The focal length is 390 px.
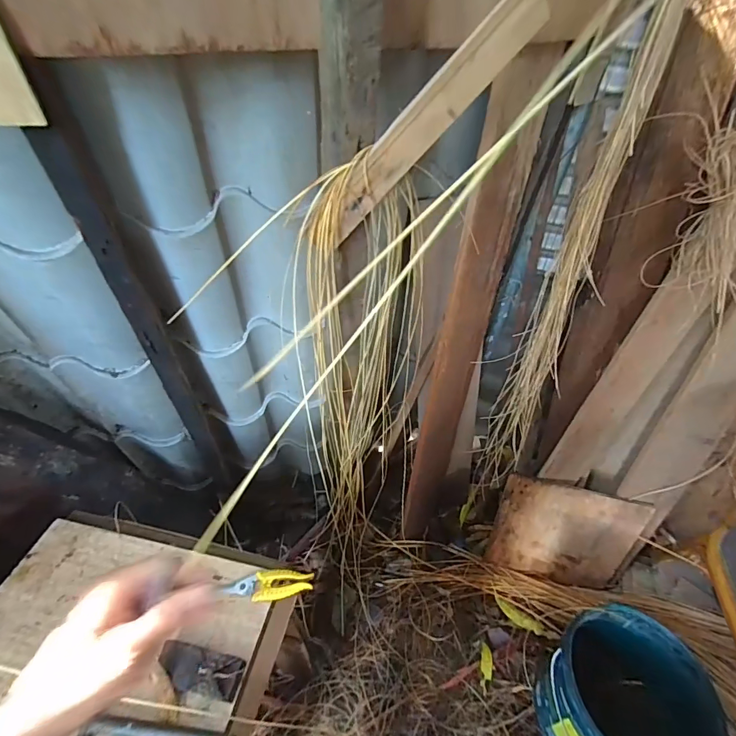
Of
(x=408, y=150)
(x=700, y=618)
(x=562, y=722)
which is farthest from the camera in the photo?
(x=700, y=618)

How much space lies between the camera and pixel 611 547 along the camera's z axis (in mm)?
1188

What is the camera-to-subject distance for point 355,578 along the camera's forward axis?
4.267 feet

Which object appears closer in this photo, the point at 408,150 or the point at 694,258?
the point at 408,150

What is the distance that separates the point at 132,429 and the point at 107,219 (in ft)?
2.010

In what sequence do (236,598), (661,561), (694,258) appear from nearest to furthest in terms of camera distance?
(236,598) → (694,258) → (661,561)

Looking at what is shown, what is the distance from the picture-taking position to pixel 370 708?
1.103 meters

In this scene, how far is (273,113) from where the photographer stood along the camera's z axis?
24.78 inches

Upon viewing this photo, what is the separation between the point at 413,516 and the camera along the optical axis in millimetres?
1394

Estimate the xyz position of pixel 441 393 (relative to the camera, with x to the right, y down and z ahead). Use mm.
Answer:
(198, 68, 1048)

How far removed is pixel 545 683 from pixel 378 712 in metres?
0.467

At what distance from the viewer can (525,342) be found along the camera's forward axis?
0.975 m

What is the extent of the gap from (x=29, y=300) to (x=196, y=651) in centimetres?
63.9

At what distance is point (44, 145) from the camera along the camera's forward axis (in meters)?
0.484

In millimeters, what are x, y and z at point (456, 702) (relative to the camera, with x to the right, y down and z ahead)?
(255, 966, 1132)

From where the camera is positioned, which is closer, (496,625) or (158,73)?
(158,73)

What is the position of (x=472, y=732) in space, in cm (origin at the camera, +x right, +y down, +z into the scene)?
(29.2, 101.6, 108.9)

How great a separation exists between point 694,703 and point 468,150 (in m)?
1.279

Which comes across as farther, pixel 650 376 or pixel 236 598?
pixel 650 376

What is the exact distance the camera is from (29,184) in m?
0.547

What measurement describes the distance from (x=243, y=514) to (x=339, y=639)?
51.5 centimetres

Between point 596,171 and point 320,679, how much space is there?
1440mm

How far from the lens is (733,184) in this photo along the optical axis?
666 mm
